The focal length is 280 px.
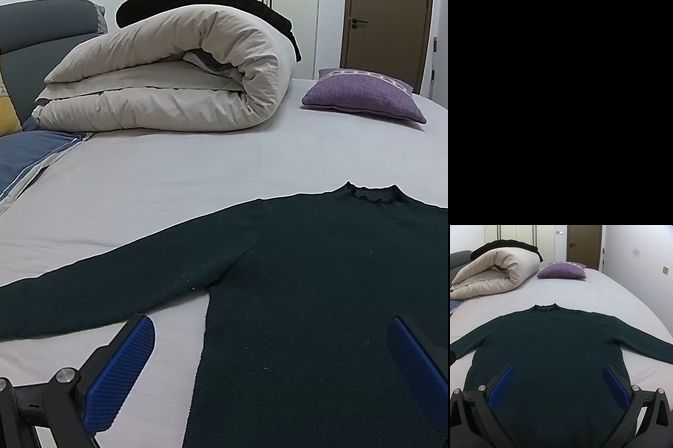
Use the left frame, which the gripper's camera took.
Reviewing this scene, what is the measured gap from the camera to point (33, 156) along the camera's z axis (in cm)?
64.8

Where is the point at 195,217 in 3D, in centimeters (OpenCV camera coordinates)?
(-4.3, -0.9, 42.4)

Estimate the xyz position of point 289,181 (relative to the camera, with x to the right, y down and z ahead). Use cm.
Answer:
(11.3, -7.4, 48.5)

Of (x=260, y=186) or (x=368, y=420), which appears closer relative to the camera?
(x=368, y=420)

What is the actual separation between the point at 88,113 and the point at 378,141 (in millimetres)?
809

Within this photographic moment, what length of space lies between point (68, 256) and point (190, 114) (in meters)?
0.454

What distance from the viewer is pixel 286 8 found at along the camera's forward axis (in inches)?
74.91

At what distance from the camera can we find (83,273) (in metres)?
0.334

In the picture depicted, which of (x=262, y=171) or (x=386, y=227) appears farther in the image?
(x=262, y=171)

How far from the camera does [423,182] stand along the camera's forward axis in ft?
1.496

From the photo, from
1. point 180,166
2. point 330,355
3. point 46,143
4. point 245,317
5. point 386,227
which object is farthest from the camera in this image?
point 46,143

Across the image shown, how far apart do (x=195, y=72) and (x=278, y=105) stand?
24.9 cm

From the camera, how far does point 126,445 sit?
18.0 cm

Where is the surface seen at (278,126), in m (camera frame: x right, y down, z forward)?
(0.136, -0.257, 0.705)

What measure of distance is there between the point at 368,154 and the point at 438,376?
592 mm

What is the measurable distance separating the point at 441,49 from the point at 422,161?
229.9 cm

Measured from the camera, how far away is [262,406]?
7.37 inches

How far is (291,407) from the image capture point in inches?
7.11

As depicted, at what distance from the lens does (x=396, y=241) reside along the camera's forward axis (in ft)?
1.081

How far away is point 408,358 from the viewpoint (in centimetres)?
8.0

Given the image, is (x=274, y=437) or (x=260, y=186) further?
(x=260, y=186)

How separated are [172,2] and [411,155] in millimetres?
777

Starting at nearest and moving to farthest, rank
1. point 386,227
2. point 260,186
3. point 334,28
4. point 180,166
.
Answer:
point 386,227 → point 260,186 → point 180,166 → point 334,28
